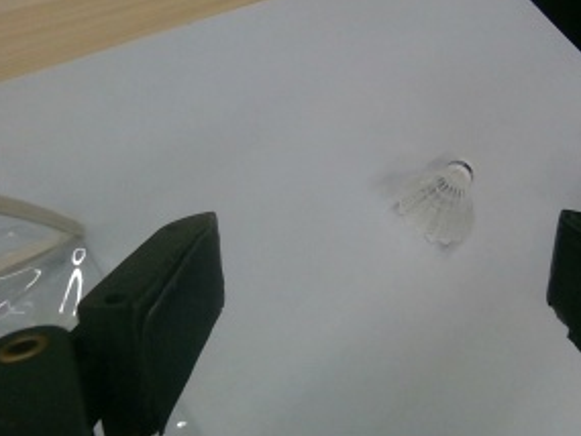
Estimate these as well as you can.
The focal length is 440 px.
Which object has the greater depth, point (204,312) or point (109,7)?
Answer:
Point (109,7)
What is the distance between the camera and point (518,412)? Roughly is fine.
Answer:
0.32 m
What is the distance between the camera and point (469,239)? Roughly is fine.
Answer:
0.37 m
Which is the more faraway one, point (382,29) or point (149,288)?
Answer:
Point (382,29)
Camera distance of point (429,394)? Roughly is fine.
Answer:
0.31 m
